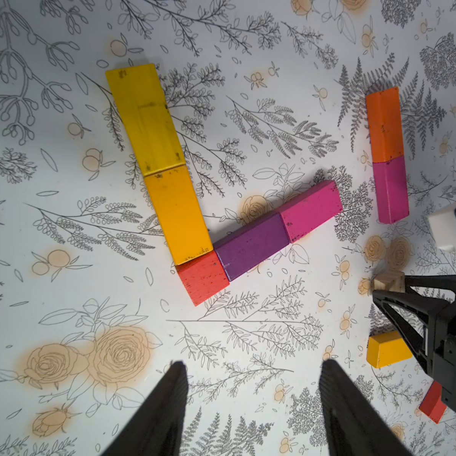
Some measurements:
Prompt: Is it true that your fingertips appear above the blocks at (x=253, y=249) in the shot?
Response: No

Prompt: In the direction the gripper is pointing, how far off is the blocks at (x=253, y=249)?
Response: About 11.1 centimetres

